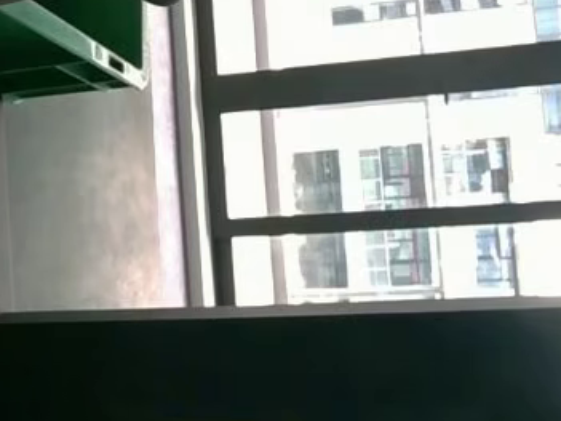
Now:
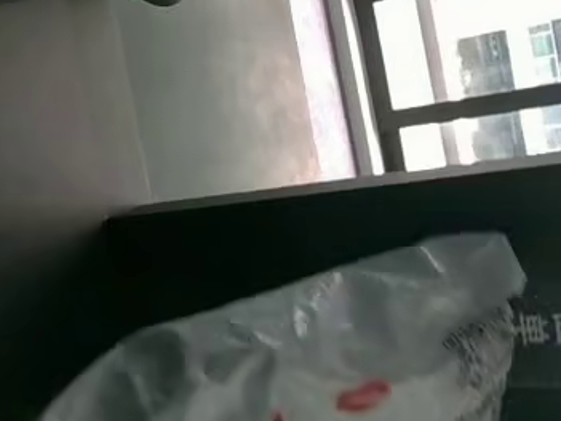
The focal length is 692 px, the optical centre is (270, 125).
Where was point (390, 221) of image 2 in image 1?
[234, 349]
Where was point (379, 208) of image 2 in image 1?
[215, 338]
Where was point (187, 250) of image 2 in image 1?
[47, 361]
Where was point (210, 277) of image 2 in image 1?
[65, 388]
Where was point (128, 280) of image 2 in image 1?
out of view
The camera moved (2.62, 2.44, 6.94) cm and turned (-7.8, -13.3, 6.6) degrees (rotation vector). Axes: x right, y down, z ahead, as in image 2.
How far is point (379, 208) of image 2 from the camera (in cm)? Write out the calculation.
In image 1: (215, 338)
Lens distortion: small
Without the rotation = (215, 338) rotated by (7.8, 13.3, -6.6) degrees = (395, 236)
Disparity in y = 236 - 208 = 28 px
Pixels from centre = 236 - 125 = 111 px
Depth = (focal length × move down - pixels from centre × move ahead) / disparity = (692 × 2.44 - 111 × 6.94) / 28 = (1688.48 - 770.34) / 28 = 918.14 / 28 = 32.8 cm
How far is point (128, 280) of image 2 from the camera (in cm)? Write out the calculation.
In image 1: out of view, so can't triangulate
Depth by eye ≈ 41.5 cm
